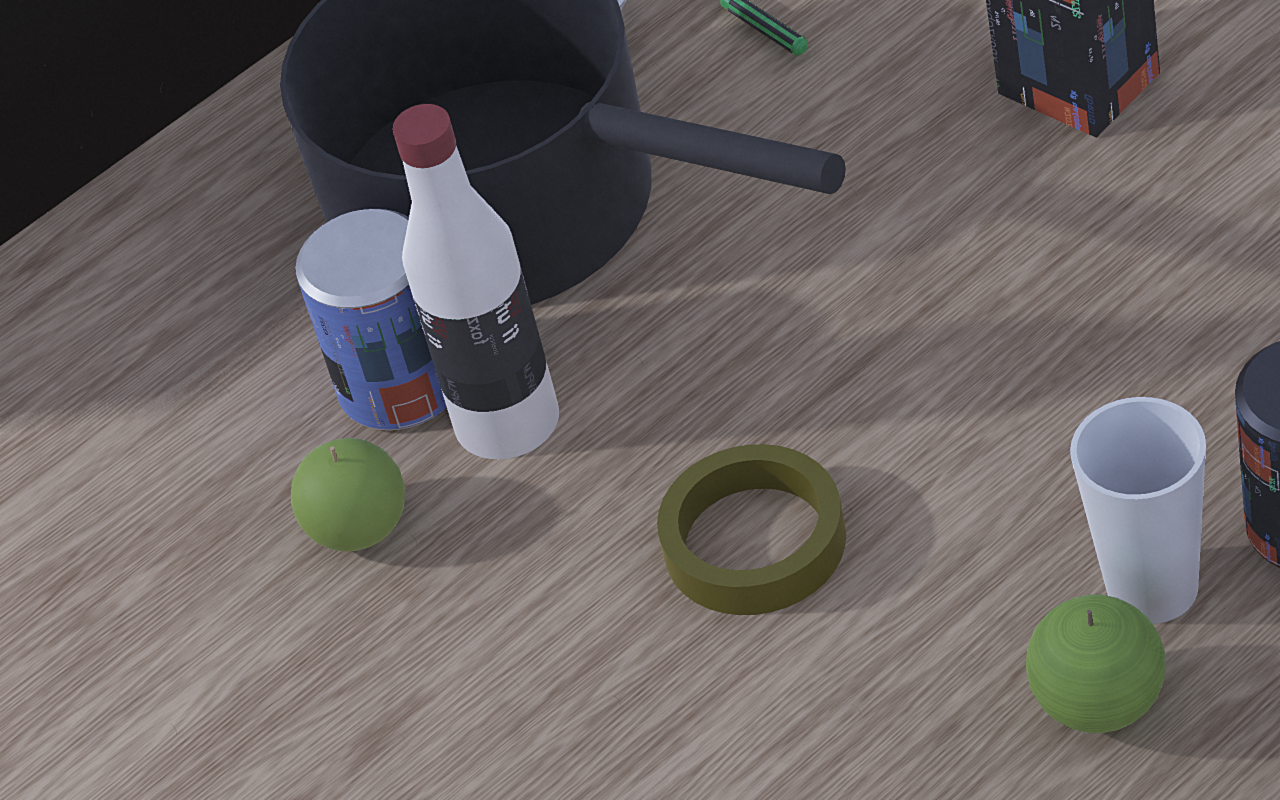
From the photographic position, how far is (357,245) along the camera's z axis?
6.812 ft

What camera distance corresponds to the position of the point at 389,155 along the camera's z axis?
2.276m

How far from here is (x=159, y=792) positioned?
198.7 centimetres

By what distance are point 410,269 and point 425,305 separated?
0.075 feet

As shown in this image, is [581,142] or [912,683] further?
[581,142]

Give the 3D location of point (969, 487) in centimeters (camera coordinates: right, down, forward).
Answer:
(17.7, 4.7, 203.4)

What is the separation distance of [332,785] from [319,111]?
45.3cm

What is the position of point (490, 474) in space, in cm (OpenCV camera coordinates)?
(-8.3, 4.1, 209.7)

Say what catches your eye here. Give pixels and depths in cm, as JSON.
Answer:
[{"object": "can", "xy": [369, 320], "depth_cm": 205.9}, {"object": "cup", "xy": [1144, 501], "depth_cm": 186.5}]

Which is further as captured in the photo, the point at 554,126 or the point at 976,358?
the point at 554,126

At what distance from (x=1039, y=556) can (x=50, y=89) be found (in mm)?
727

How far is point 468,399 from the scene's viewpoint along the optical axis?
2.069 m

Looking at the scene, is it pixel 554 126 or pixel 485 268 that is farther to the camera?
pixel 554 126

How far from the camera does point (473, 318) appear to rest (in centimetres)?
201.9

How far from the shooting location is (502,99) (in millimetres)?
2292

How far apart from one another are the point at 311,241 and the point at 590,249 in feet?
0.579

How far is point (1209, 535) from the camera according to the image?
198.5 centimetres

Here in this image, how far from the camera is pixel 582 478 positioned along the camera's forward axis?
2.084 meters
